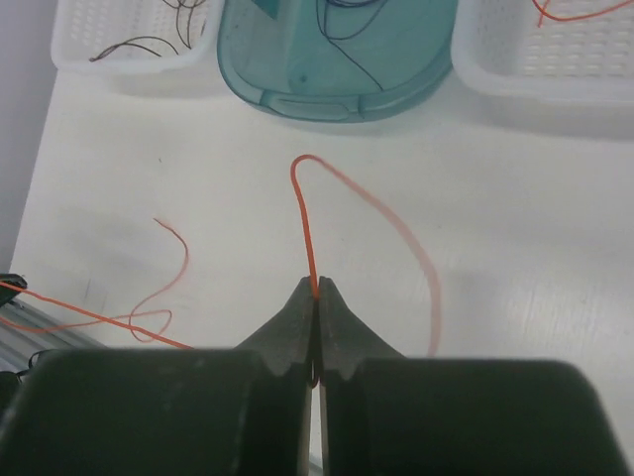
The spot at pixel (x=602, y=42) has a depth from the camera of 32 centimetres.
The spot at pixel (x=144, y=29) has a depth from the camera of 56 centimetres.
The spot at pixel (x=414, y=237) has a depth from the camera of 38 centimetres.
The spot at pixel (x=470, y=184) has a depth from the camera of 36 centimetres.
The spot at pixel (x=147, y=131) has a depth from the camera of 55 centimetres.
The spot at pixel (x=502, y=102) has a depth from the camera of 35 centimetres.
